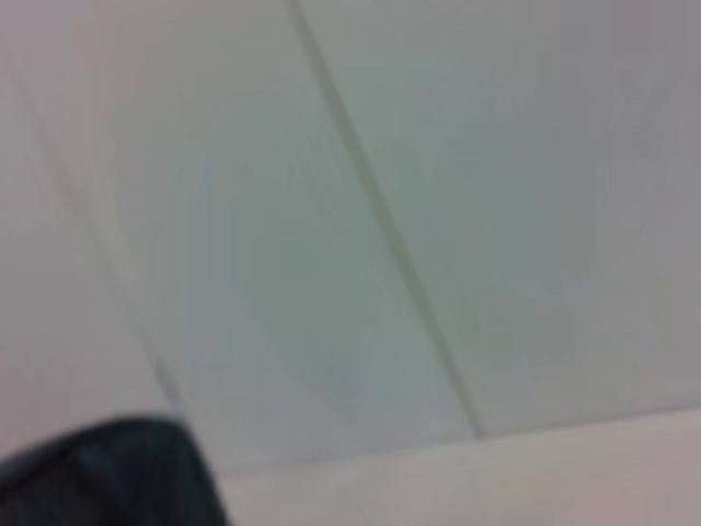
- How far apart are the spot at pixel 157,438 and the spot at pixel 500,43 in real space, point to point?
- 327 mm
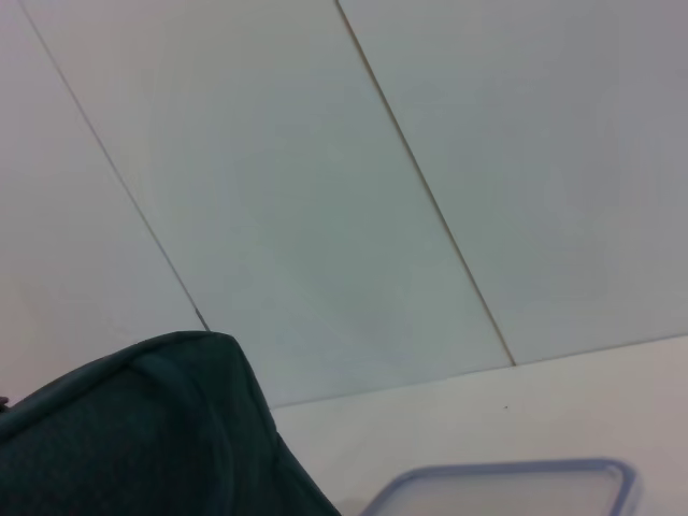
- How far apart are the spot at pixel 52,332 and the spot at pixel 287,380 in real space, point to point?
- 474 mm
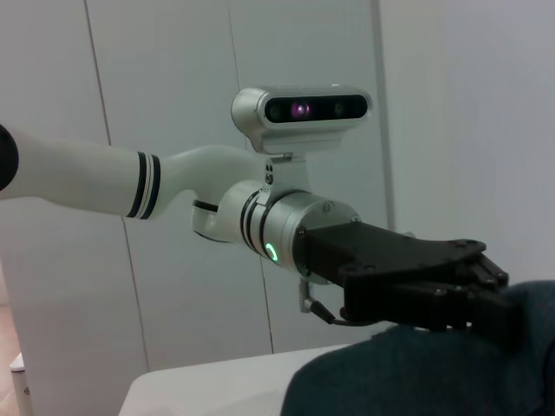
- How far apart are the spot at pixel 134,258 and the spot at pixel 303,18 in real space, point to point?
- 705 mm
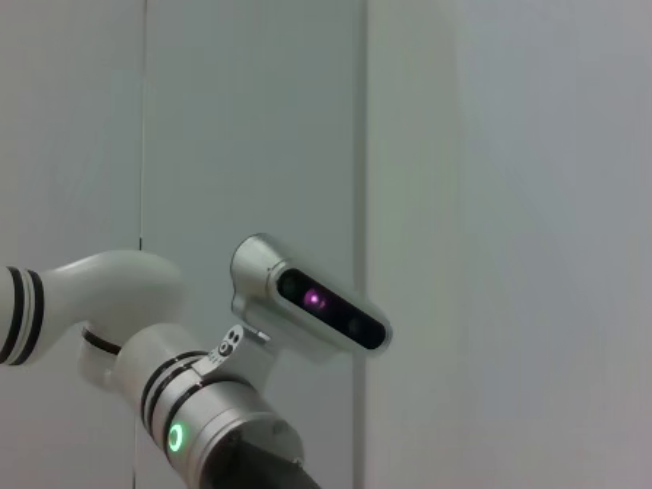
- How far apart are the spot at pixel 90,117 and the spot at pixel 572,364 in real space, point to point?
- 767 mm
